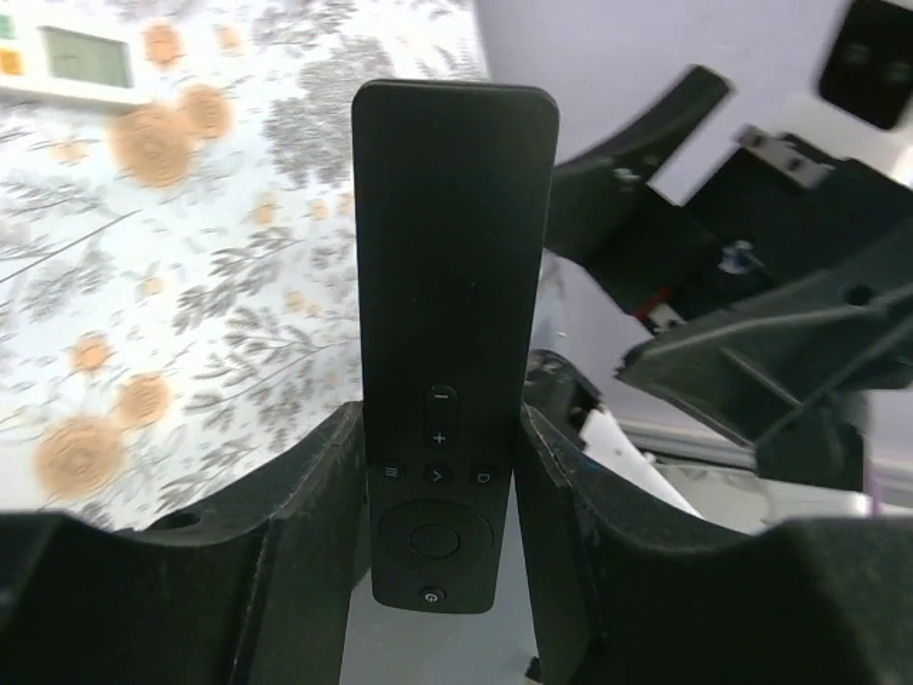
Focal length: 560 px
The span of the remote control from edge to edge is 3.7 cm.
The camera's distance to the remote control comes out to 11.7 cm.
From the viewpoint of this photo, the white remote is 25.2 cm away.
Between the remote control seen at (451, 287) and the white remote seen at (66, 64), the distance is 25.0 cm.
